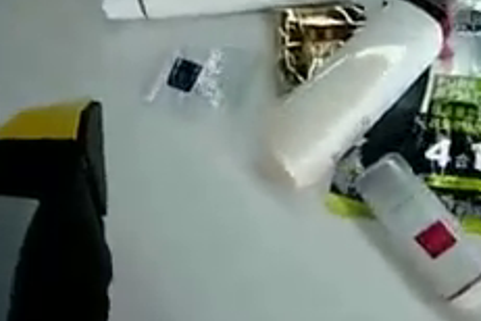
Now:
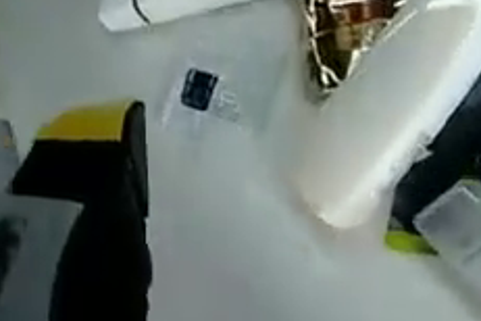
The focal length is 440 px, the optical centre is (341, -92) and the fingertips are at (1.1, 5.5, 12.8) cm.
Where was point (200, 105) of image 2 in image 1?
[185, 86]
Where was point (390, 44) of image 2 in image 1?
[344, 59]
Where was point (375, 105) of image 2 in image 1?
[333, 94]
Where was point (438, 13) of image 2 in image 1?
[383, 42]
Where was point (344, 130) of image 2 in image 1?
[304, 113]
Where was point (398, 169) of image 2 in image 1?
[342, 147]
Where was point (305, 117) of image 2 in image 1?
[272, 103]
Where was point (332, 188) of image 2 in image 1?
[294, 150]
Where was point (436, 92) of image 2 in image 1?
[377, 91]
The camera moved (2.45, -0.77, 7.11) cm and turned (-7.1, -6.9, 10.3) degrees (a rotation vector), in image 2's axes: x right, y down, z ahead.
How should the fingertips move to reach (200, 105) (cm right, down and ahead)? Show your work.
Match in image 1: (185, 86)
Lens distortion: noticeable, but triangulation still works here
Without the rotation = (185, 86) rotated by (7.1, 6.9, -10.3) degrees = (274, 40)
Shift in x = 274 − 200 = 74 px
Pixels from centre = 274 − 341 = -67 px
Depth = (focal length × move right − pixels from centre × move ahead) / shift = (440 × 2.45 − (-67) × 7.11) / 74 = (1078 − (-476.37)) / 74 = 1554.37 / 74 = 21.0 cm
Right of the camera ≈ -7.6 cm
Down from the camera ≈ 10.5 cm
Offset = (right, down, depth) − fingertips = (-7.6, 10.5, 21.0) − (1.1, 5.5, 12.8) = (-8.7, 5.0, 8.2) cm
Would closing now pinch that exact spot? no
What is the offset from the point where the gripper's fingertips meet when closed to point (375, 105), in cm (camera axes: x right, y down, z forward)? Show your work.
Match in image 1: (333, 94)
Lens distortion: noticeable, but triangulation still works here
Without the rotation = (333, 94) rotated by (7.1, 6.9, -10.3) degrees = (413, 28)
Shift in y = 28 − 105 = -77 px
Pixels from centre = 28 − (-92) = 120 px
Depth = (focal length × move down − pixels from centre × move ahead) / shift = (440 × (-0.77) − 120 × 7.11) / (-77) = (-338.8 − 853.2) / (-77) = -1192 / (-77) = 15.5 cm
Right of the camera ≈ 1.3 cm
Down from the camera ≈ 7.5 cm
Offset = (right, down, depth) − fingertips = (1.3, 7.5, 15.5) − (1.1, 5.5, 12.8) = (0.2, 2.0, 2.7) cm
Would closing now pinch that exact spot? no
